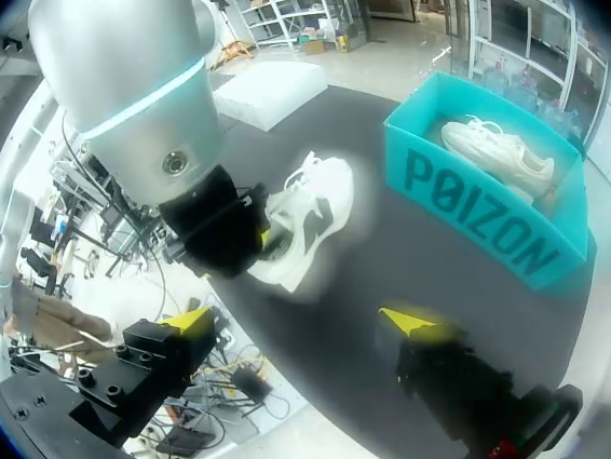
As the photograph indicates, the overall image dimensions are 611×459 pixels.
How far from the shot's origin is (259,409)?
0.832 m

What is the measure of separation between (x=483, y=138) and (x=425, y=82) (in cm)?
16.6

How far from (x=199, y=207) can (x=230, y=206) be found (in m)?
0.031

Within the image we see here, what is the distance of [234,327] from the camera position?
1052 millimetres

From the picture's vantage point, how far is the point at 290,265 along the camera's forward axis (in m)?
0.367

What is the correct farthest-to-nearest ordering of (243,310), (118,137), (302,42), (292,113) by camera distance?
1. (302,42)
2. (292,113)
3. (243,310)
4. (118,137)

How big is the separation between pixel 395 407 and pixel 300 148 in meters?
0.606

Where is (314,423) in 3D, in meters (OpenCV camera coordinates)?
(0.051, 0.879, 0.752)

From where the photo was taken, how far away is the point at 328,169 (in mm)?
414

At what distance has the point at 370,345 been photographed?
32.2 centimetres

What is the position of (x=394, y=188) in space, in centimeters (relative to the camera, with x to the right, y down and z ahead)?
(18.1, -8.3, 43.4)

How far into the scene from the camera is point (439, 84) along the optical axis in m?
0.391

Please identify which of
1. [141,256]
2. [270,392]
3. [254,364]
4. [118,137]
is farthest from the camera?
[141,256]

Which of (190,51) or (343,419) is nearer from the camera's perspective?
(190,51)

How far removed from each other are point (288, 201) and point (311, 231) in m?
0.062

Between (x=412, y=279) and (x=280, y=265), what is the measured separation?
0.737 ft

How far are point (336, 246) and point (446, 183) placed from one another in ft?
0.746

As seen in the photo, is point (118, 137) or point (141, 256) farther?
point (141, 256)

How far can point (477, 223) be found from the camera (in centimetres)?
30.2

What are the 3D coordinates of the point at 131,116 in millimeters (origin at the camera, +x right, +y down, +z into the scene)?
(-86, -57, 78)

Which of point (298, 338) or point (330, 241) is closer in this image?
point (298, 338)

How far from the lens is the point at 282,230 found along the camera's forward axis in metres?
0.381

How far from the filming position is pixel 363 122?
0.558m
